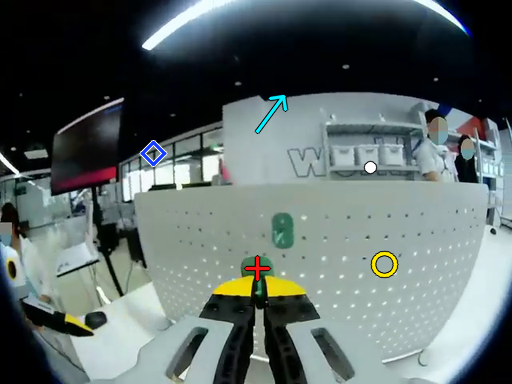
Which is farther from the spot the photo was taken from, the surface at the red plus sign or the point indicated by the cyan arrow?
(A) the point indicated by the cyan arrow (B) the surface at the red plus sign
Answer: (A)
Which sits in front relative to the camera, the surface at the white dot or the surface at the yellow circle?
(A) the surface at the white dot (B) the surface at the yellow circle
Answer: (B)
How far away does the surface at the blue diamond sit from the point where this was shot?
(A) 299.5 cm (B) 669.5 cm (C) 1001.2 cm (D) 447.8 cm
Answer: (D)
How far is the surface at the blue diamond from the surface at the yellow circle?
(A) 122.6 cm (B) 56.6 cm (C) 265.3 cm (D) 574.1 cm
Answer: (D)
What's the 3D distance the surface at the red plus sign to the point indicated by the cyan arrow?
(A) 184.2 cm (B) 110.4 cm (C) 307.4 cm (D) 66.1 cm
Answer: (C)
